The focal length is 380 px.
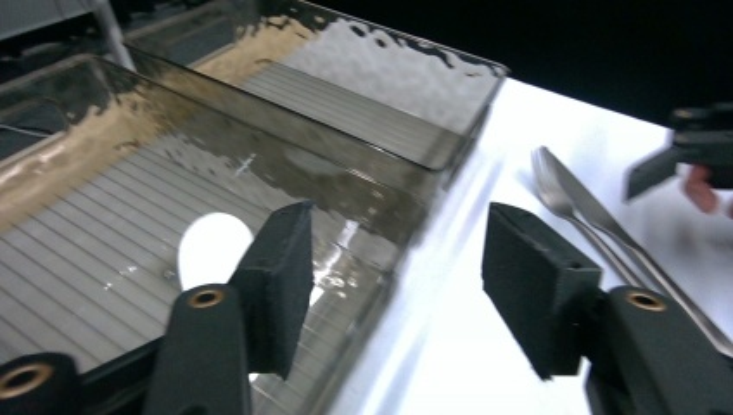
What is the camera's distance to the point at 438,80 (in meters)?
0.336

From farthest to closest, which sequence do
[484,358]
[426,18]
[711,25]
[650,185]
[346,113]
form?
[426,18] > [711,25] > [346,113] > [650,185] > [484,358]

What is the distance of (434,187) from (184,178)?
0.194 meters

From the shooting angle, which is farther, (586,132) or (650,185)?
(586,132)

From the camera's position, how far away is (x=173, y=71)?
0.866 feet

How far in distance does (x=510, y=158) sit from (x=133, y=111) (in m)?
0.316

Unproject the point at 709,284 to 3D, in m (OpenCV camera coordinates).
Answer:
(0.249, 0.056, 0.270)

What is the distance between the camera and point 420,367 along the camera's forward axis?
8.37 inches

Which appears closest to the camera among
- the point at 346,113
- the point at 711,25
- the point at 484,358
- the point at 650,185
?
the point at 484,358

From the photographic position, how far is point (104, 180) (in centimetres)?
27.9

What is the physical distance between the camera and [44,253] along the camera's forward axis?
23.5cm

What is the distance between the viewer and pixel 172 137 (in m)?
0.278

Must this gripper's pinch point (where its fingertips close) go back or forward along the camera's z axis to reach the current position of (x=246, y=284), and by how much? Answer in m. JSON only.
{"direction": "back", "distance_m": 0.044}

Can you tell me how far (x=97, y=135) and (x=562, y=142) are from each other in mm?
402

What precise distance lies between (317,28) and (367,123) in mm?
105

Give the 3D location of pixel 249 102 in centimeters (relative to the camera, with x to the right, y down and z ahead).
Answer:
(-7.7, -6.9, 24.6)

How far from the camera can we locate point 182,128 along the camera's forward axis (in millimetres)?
262

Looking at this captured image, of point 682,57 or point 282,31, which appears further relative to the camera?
point 682,57

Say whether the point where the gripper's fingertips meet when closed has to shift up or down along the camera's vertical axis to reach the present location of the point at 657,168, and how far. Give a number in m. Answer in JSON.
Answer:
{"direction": "up", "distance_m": 0.032}

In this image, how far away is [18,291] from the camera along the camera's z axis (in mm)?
218

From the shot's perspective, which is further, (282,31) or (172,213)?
(282,31)

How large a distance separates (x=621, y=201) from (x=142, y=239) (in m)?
0.374

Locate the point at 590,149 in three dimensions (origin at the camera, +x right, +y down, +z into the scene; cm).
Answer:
(21.7, -5.7, 36.2)

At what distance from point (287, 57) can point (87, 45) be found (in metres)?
1.697

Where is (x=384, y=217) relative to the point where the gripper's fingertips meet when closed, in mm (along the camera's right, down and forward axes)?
(1, -2, 100)

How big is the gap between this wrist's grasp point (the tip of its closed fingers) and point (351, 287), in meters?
0.136

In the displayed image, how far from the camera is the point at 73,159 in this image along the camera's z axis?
0.271 meters
